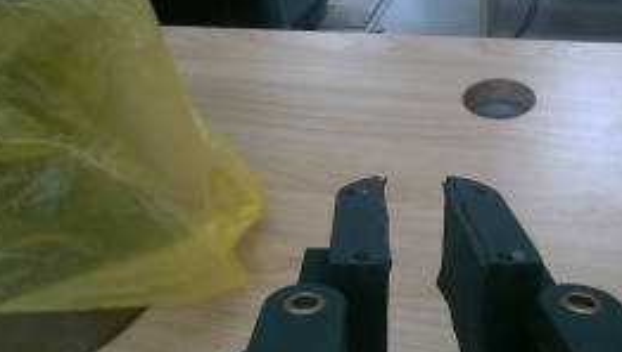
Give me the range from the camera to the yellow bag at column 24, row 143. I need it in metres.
0.19m
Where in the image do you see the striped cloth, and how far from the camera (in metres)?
not in view
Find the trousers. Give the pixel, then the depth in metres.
trousers not found
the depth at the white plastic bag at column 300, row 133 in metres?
no white plastic bag in this image
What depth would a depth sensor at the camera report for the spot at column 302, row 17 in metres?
1.79m
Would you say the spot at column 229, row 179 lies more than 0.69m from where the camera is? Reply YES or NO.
NO
